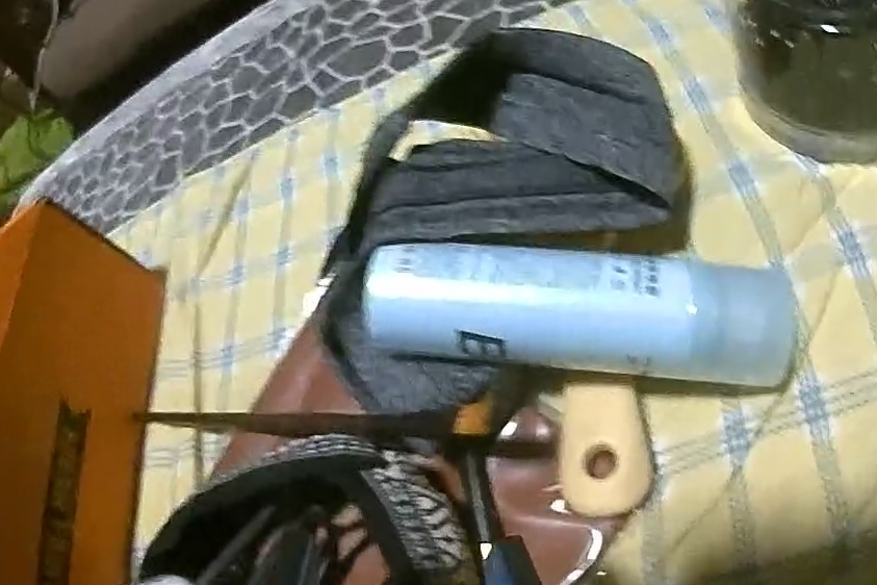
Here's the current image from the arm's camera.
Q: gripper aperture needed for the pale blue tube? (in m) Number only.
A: 0.032
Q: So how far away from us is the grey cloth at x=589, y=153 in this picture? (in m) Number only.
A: 0.187
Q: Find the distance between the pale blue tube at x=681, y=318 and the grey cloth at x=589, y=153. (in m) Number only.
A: 0.065
